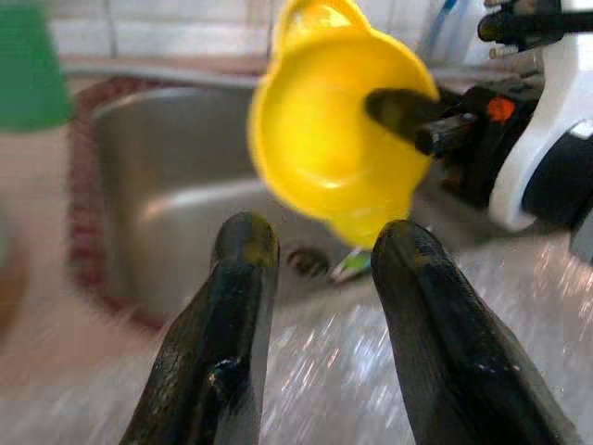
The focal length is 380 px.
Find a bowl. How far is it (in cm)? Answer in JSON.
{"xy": [323, 139], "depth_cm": 24.4}
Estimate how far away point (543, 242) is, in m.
0.195
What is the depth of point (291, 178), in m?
0.236
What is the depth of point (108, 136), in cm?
33.7
